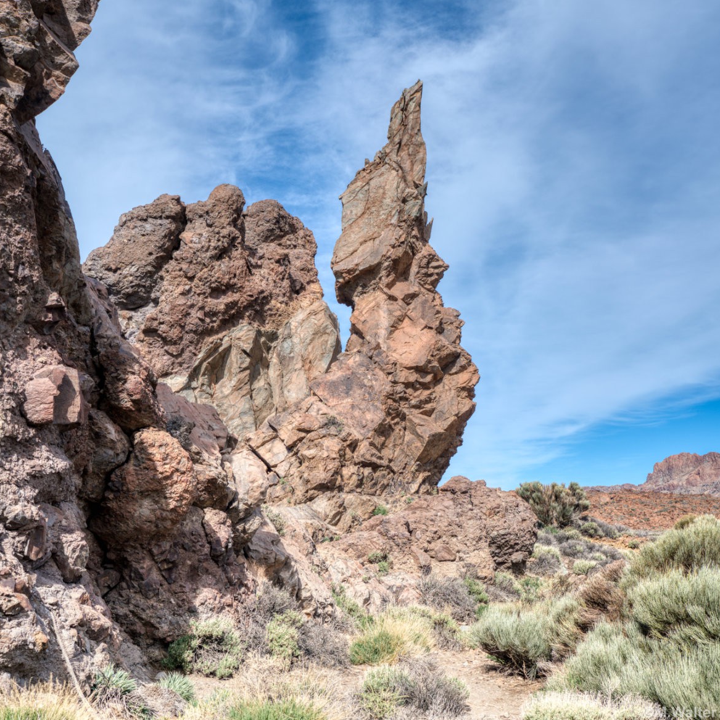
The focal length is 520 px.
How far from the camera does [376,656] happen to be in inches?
287

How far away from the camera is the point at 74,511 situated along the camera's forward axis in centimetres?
502

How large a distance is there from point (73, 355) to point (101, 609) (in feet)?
8.56

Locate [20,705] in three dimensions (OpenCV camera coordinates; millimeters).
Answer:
(-2049, 2080, 3132)

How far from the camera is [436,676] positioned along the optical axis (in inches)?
238

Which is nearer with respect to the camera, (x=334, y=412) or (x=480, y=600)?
(x=480, y=600)

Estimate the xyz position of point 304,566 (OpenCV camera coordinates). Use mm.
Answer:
(-1021, 3786, 9540)

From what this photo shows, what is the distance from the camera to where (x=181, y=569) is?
21.4 ft

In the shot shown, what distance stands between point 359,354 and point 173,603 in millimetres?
13897

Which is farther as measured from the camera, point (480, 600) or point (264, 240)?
point (264, 240)

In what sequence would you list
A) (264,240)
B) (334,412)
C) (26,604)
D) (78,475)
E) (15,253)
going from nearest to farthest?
(26,604) < (15,253) < (78,475) < (334,412) < (264,240)

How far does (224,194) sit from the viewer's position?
847 inches

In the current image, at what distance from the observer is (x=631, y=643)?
5.24m

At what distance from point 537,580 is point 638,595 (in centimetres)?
774

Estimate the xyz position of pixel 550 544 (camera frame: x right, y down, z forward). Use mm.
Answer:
(6337, 6132, 17331)

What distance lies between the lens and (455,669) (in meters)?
7.63

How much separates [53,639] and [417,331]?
16.9 metres

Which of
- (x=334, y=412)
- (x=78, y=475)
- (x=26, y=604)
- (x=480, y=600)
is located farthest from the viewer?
(x=334, y=412)

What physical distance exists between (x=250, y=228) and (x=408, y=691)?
21474 millimetres

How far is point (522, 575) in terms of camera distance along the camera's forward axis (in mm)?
13326

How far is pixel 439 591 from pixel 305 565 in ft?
10.3

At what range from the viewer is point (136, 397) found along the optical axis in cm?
603
